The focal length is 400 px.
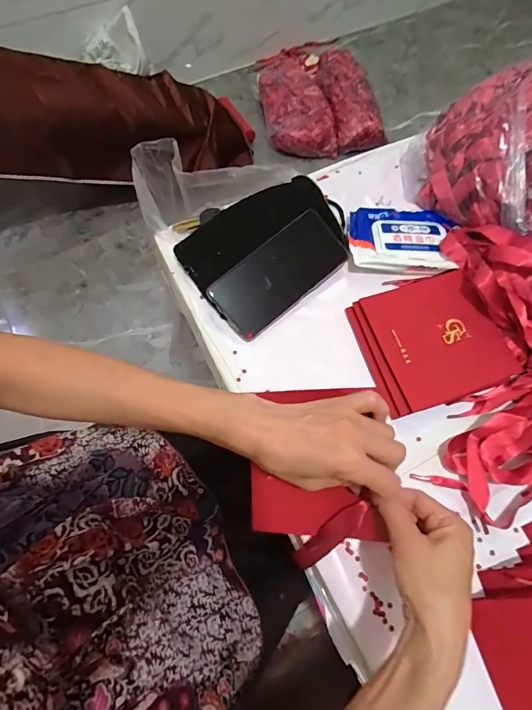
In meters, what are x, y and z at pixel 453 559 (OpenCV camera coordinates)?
(0.137, 0.149, 0.288)

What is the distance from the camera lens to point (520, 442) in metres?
0.404

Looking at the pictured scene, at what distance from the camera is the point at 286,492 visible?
1.311ft

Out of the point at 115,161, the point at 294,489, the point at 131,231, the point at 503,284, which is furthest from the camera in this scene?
the point at 131,231

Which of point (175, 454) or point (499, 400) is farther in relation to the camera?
point (175, 454)

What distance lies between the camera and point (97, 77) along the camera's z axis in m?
1.274

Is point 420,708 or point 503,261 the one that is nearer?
point 420,708

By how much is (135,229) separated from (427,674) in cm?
151.9

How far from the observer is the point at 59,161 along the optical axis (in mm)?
1242

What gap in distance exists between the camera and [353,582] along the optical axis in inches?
14.67

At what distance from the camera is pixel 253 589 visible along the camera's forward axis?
544 mm

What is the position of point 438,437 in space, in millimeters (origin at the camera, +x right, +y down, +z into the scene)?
(188, 90, 429)

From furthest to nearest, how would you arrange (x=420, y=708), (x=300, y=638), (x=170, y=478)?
(x=300, y=638)
(x=170, y=478)
(x=420, y=708)

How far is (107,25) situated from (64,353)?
1.615 metres

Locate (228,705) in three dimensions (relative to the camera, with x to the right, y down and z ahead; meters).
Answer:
(-0.041, 0.386, 0.436)

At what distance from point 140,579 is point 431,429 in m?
0.357

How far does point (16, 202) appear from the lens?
57.02 inches

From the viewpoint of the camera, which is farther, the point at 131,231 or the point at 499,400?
the point at 131,231

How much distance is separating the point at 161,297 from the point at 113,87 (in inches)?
27.55

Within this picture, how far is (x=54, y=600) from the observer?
352 millimetres

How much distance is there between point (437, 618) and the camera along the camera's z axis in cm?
26.7

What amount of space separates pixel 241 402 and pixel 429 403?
0.729 feet

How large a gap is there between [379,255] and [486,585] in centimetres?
36.4
